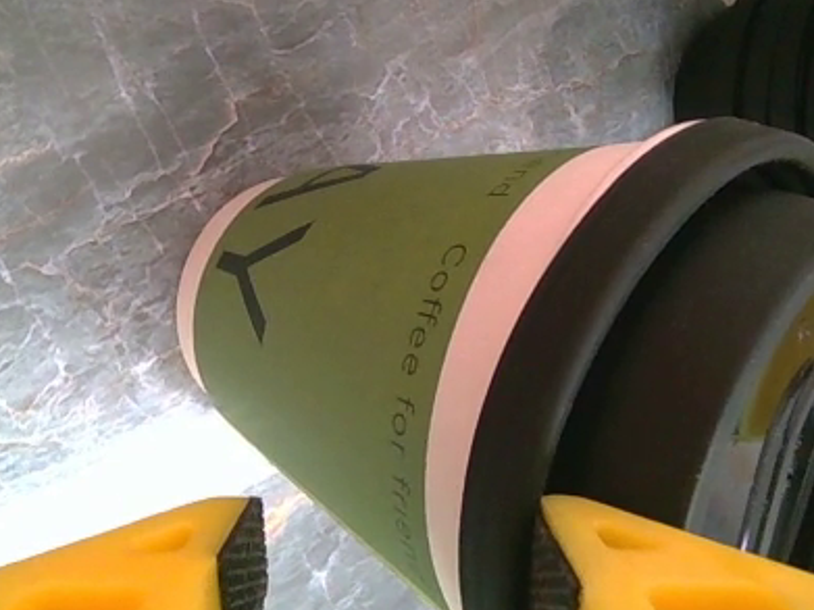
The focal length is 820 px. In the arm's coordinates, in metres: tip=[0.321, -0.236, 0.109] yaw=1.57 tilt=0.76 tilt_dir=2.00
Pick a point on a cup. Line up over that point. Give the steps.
Cup: pixel (348, 334)
Where the gripper would land: (79, 346)
Offset right in the picture ≈ 0.012 m
Offset up in the picture ≈ 0.016 m
Picture right, in the arm's axes = (cos(yaw), sin(yaw)) = (cos(1.57), sin(1.57)) = (0.001, 1.000)
Picture up, in the arm's axes = (-sin(yaw), cos(yaw)) = (-1.000, 0.001)
Move = offset right × picture right + offset up × picture up = 0.012 × (0.001, 1.000) + 0.016 × (-1.000, 0.001) = (-0.016, 0.012) m
Target = tip + move = (0.321, -0.236) + (-0.016, 0.012) = (0.305, -0.224) m
Length of the move = √((-0.016)² + 0.012²) = 0.02000 m
Lined up before moving (within 0.02 m)? 0.02000 ≥ 0.02, so no
